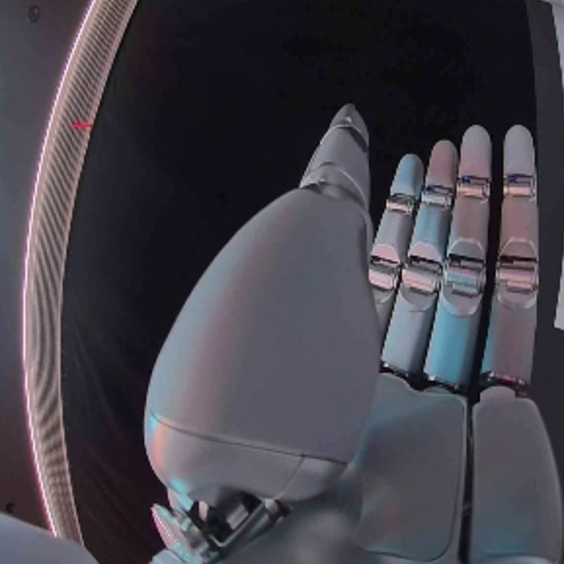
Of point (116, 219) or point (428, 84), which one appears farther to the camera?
point (116, 219)

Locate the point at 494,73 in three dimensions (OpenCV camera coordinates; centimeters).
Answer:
(49.2, -37.4, 40.5)

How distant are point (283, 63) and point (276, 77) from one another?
0.039 metres

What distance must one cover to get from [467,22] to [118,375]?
1418 mm

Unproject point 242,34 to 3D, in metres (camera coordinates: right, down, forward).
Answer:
(-0.149, -0.614, 0.692)

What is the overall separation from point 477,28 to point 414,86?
0.765 ft

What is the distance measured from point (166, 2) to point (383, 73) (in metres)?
1.027

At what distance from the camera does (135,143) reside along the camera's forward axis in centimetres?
87.8

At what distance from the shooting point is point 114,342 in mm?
907

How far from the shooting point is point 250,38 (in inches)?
26.76

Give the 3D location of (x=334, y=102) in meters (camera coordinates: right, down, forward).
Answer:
(0.123, -0.350, 0.581)

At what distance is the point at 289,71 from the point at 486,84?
51.5cm

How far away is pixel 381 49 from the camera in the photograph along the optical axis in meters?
0.524

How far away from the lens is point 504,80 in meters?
0.395

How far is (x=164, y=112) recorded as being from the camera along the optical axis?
2.684ft

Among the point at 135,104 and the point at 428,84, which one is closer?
the point at 428,84

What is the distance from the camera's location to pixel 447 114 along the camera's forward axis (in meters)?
0.468

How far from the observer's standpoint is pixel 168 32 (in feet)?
2.753

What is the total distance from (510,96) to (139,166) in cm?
114.0

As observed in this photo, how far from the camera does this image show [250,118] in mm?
677
